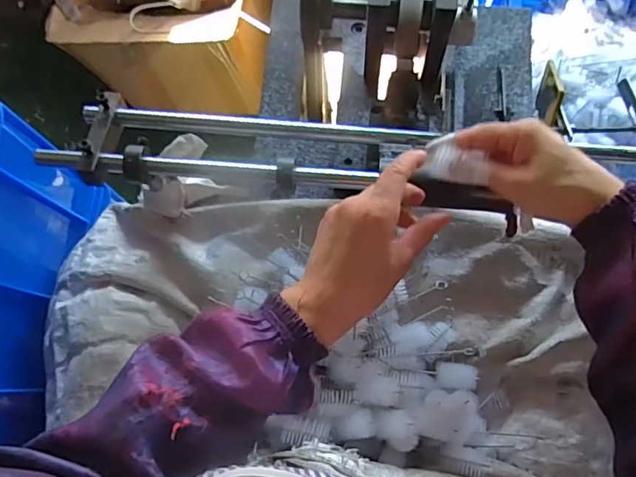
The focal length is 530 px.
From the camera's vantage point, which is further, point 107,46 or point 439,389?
point 107,46

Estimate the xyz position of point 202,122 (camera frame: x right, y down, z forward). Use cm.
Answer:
(-11.3, -11.3, 53.3)

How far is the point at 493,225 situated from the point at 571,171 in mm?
199

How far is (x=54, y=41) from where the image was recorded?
115.5 centimetres

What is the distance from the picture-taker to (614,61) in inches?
30.70

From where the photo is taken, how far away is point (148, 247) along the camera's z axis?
0.577m

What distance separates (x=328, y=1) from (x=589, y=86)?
18.20 inches

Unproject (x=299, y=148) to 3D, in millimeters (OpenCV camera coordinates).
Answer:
(-20, -102, 611)

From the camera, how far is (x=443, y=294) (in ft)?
1.763

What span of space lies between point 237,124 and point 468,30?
0.266 metres

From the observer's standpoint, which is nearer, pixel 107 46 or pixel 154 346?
pixel 154 346

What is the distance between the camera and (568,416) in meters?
0.503

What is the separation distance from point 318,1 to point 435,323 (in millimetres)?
335

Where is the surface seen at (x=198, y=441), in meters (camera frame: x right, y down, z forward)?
(-0.073, 0.125, 0.320)

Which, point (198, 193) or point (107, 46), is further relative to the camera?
point (107, 46)

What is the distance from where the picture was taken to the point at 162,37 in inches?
42.07

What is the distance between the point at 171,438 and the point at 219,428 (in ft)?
0.094

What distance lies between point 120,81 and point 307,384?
1.041 m

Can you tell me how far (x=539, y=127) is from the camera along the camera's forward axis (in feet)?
1.159

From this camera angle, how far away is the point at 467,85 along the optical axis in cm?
61.2

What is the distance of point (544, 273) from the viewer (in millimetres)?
535

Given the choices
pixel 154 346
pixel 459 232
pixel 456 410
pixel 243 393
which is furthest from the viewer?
pixel 459 232

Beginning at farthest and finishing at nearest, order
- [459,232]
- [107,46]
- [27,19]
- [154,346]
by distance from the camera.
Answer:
[27,19]
[107,46]
[459,232]
[154,346]
